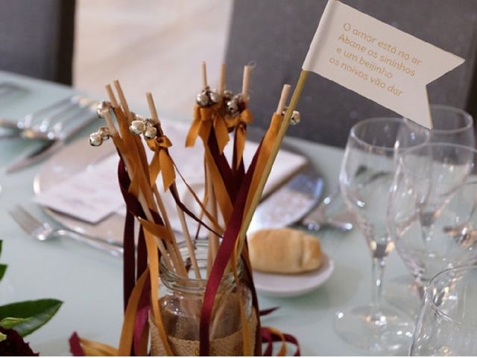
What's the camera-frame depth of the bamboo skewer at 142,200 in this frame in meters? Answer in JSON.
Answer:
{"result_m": 0.938}
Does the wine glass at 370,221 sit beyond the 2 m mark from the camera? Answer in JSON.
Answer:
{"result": false}
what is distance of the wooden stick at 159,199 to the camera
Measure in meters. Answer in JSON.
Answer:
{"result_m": 0.940}
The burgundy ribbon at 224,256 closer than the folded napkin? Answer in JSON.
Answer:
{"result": true}
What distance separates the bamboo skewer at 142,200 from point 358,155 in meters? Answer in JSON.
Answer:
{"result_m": 0.296}
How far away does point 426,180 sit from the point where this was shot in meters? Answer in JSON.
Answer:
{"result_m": 1.099}
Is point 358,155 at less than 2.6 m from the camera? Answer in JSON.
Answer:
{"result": true}
